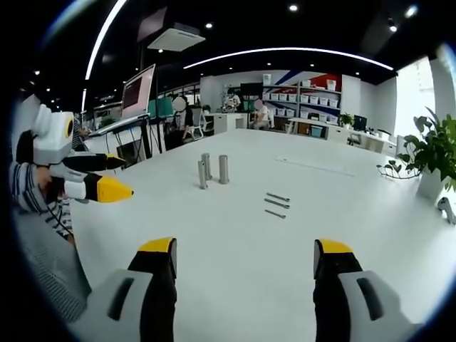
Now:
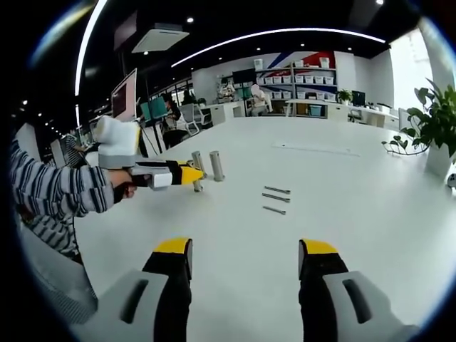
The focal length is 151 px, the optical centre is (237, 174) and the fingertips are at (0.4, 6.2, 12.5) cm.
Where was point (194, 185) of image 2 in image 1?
[200, 184]
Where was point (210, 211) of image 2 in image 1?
[214, 209]
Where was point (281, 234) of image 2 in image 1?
[280, 238]
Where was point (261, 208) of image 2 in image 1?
[263, 211]
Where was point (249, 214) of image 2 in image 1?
[250, 218]
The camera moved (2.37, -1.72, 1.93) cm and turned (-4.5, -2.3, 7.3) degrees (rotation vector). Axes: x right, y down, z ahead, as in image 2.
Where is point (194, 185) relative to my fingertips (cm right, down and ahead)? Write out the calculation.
Match in image 1: (200, 184)
Lens distortion: too large to triangulate
Estimated depth ≈ 30.8 cm
Right of the camera ≈ -9.1 cm
Down from the camera ≈ 2.4 cm
From the fingertips = (right, down, depth) - fingertips = (-9.1, 2.4, 30.8) - (0.4, 6.2, 12.5) = (-9.5, -3.8, 18.3) cm
Between the fingers? no
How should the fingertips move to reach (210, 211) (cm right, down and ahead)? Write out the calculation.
Match in image 1: (214, 209)
Lens distortion: too large to triangulate
Estimated depth ≈ 25.3 cm
Right of the camera ≈ -4.6 cm
Down from the camera ≈ 6.5 cm
From the fingertips = (right, down, depth) - fingertips = (-4.6, 6.5, 25.3) - (0.4, 6.2, 12.5) = (-5.0, 0.3, 12.8) cm
Between the fingers? no
